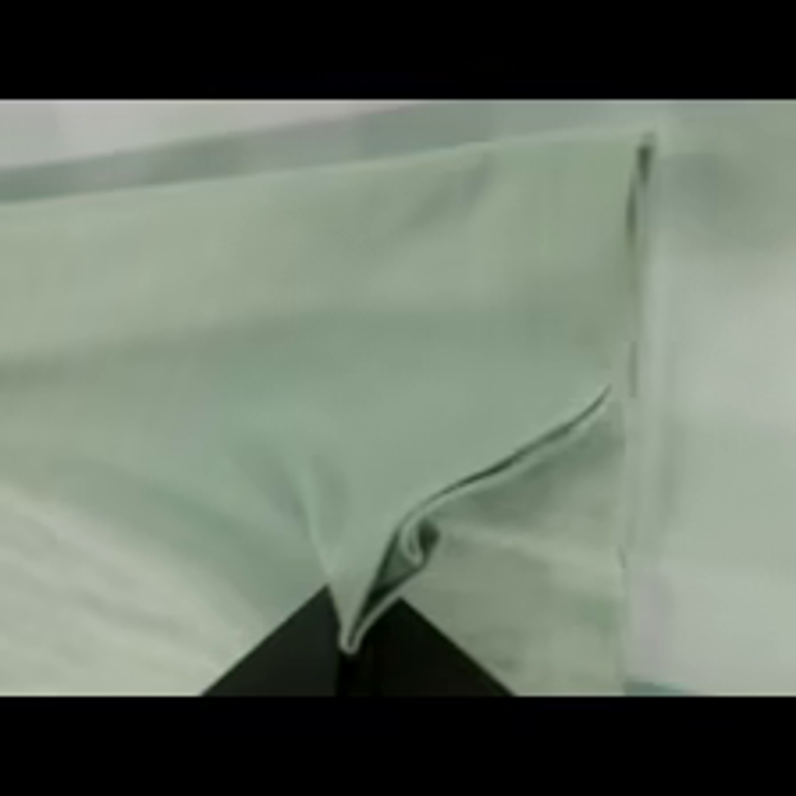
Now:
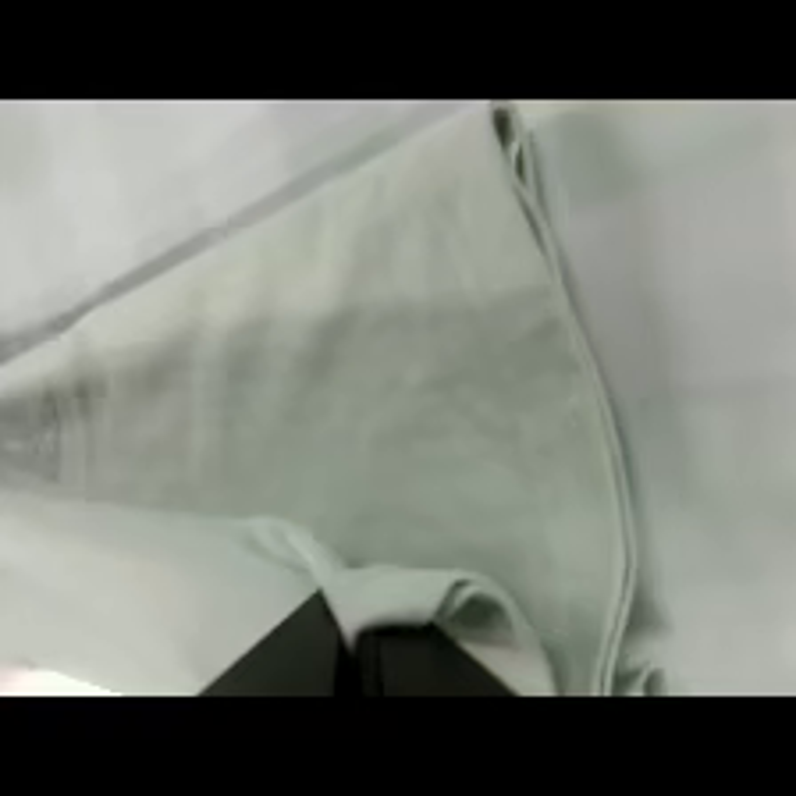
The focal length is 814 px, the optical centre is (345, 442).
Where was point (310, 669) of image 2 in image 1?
on the gripper
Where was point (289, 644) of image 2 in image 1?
on the gripper
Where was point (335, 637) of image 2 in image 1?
on the gripper
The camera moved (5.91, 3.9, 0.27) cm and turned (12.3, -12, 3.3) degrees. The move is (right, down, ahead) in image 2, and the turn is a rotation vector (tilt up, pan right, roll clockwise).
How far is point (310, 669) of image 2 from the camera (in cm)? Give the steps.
Match in image 1: it moves with the camera, so can't triangulate
Depth by eye: about 14.0 cm
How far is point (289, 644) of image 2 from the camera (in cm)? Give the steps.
Match in image 1: it moves with the camera, so can't triangulate
Depth by eye: about 15.0 cm
